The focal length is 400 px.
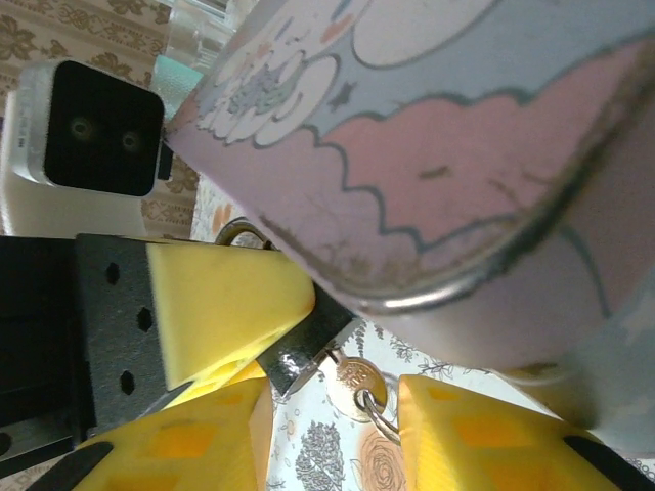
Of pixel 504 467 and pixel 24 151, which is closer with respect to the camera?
pixel 504 467

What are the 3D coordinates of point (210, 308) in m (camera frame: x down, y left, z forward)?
(0.015, 0.028, 0.093)

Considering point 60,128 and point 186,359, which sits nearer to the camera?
point 186,359

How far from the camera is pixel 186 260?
95mm

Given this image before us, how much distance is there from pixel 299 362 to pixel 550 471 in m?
0.06

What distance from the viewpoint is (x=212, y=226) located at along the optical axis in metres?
0.52

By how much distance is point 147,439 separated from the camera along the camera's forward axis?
0.214 ft

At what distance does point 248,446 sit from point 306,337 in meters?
0.04

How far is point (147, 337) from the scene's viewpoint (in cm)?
9.4

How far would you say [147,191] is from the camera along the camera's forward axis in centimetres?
15.7

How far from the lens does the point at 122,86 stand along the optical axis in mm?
143

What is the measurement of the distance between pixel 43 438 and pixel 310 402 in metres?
0.16

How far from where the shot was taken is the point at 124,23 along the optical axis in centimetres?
67.0

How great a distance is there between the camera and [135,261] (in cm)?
9.8

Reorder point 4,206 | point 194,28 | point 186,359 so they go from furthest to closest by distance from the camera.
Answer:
1. point 194,28
2. point 4,206
3. point 186,359

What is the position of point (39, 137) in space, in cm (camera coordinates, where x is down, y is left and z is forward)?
(-3.4, 9.3, 12.6)
